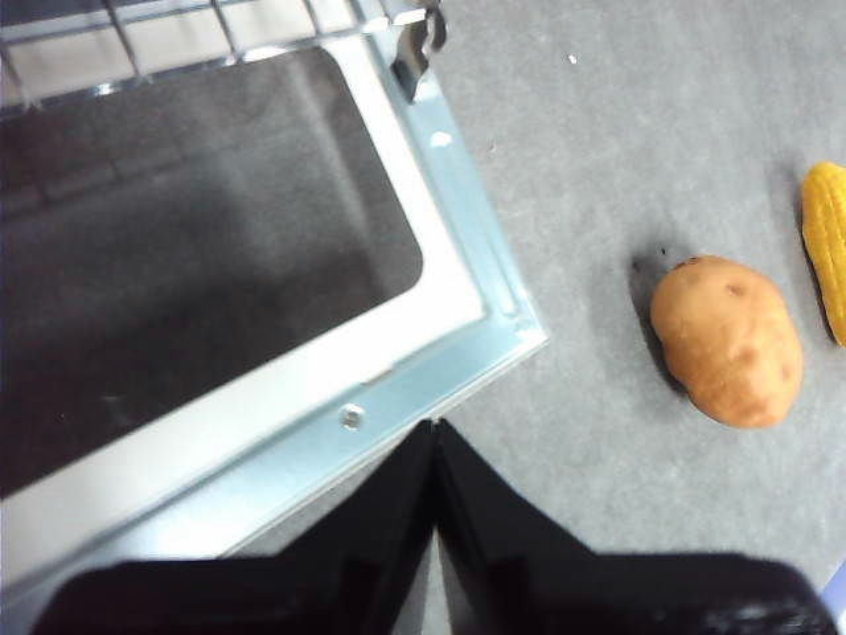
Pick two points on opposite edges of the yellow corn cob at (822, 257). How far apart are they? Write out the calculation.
Physical size ≈ 10.1 cm
Edge pixels: (822, 162), (822, 310)
Size in the image = 310 - 162 = 148 px
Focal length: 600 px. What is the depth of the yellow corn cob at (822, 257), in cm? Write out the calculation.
Depth = focal length · physical size / size in the image = 600 · 10.1 / 148 = 40.9 cm
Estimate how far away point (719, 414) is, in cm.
31.0
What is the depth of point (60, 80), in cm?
16.8
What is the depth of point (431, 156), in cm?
21.5
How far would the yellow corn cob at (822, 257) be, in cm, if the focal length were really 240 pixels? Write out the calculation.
Depth = focal length · physical size / size in the image = 240 · 10.1 / 148 = 16.4 cm
